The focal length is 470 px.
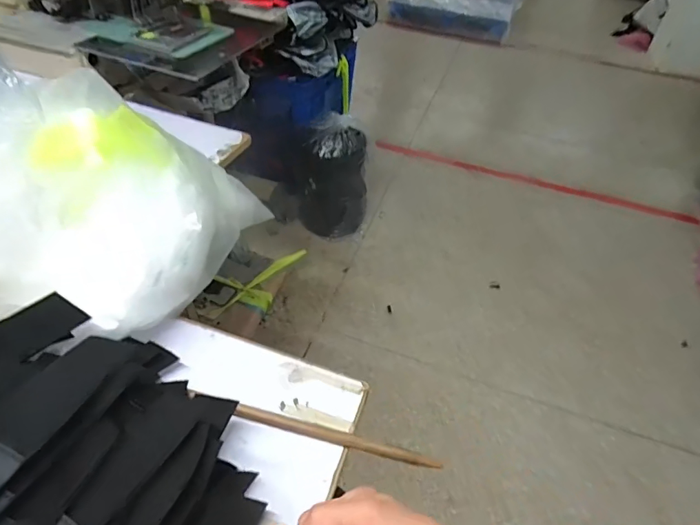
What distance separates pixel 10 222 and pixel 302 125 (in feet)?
4.253

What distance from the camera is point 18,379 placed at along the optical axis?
33.9 cm

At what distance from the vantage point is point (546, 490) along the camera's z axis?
1.180m

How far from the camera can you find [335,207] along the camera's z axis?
171.0 centimetres

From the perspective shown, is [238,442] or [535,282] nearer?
[238,442]

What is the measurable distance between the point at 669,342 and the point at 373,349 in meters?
0.979

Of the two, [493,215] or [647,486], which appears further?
[493,215]

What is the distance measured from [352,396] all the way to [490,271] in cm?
133.8

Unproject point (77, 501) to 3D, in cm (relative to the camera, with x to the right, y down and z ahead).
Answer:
(-18.4, 16.1, 31.4)

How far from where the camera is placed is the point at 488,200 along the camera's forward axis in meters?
1.944

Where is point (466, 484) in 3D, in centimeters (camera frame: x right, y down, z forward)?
(29.2, 56.0, 118.8)

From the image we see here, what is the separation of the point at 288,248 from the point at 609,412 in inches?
46.44

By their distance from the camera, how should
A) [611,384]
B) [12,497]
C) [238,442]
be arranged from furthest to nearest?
[611,384]
[238,442]
[12,497]

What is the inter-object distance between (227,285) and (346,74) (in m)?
1.018

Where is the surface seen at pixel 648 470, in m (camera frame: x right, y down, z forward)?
(0.771, 0.538, 1.227)

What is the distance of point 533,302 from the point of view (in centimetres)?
160.4

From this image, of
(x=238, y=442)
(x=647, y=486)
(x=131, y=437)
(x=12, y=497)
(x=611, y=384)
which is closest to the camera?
(x=12, y=497)

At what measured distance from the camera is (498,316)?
1.570 m

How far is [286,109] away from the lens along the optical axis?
5.324 ft

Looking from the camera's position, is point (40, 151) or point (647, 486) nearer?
point (40, 151)

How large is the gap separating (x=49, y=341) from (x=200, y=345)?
142mm

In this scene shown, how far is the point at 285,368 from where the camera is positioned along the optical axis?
1.638 ft

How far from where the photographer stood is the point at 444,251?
1.803 m
